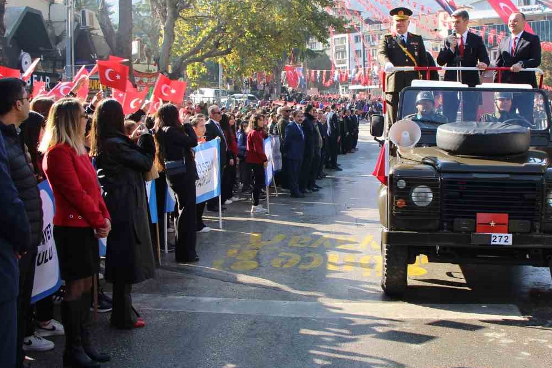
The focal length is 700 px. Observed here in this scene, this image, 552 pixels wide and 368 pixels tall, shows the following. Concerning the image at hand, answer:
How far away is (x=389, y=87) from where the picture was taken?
8.78 meters

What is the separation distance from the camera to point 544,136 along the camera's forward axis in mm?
7652

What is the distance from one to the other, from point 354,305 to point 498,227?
5.26 ft

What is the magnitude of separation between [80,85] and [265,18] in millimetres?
17296

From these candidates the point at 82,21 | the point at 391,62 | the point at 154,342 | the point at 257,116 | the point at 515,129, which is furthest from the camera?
the point at 82,21

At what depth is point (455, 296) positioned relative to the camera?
284 inches

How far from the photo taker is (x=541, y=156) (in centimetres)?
711

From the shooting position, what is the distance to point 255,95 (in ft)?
215

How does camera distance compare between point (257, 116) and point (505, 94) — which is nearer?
point (505, 94)

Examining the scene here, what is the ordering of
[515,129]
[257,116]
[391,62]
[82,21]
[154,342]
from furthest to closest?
1. [82,21]
2. [257,116]
3. [391,62]
4. [515,129]
5. [154,342]

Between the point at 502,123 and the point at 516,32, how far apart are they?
6.31 feet

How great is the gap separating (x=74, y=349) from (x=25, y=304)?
52 cm

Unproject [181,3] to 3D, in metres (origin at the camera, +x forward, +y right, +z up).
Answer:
(25.66, -3.43, 6.61)

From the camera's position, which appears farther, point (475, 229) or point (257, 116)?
point (257, 116)

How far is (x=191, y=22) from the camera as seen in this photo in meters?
28.8

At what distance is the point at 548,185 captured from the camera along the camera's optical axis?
6.40m

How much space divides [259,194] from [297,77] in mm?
38302

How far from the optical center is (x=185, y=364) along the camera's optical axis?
5358 mm

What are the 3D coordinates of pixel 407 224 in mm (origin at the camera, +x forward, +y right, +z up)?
(6596, 1247, -382)

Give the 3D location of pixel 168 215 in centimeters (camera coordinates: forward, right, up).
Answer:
(1097, -164, -48)

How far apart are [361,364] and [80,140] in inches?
105

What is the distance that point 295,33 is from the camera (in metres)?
27.5

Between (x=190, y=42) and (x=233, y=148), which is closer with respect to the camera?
(x=233, y=148)
